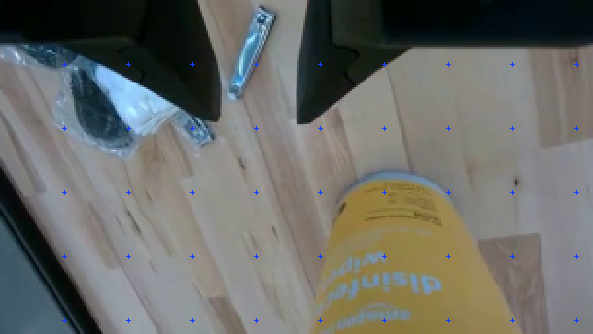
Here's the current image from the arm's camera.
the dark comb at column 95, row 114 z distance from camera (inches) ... 12.0
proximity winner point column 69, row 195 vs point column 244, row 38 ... point column 244, row 38
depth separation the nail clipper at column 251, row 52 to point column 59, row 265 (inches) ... 6.0
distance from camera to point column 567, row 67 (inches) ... 8.9
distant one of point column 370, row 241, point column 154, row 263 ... point column 154, row 263
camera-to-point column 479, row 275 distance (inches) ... 6.5
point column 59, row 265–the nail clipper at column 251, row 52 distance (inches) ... 15.2
